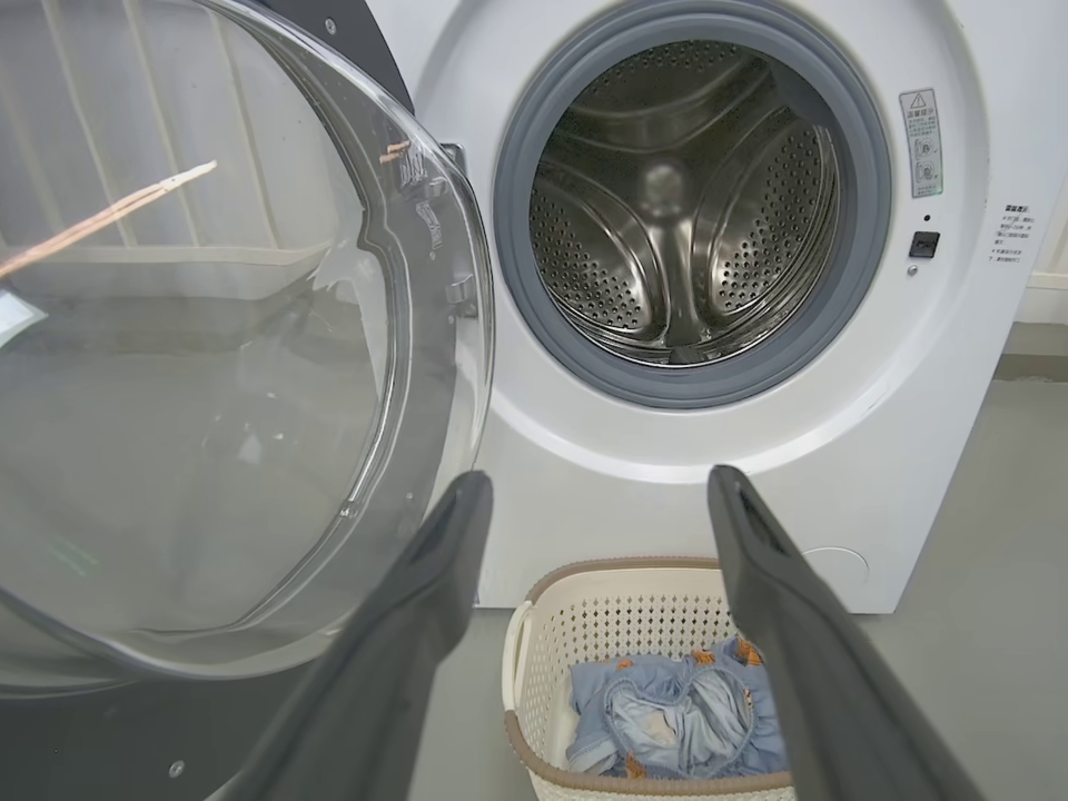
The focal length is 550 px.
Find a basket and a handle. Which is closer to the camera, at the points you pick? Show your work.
Basket: pixel (613, 607), depth ≈ 56.6 cm
Handle: pixel (514, 641), depth ≈ 44.8 cm
Depths: 44.8 < 56.6
Closer to the camera: handle
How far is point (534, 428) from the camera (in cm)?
52.0
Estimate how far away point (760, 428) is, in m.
0.53
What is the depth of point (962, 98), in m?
0.39
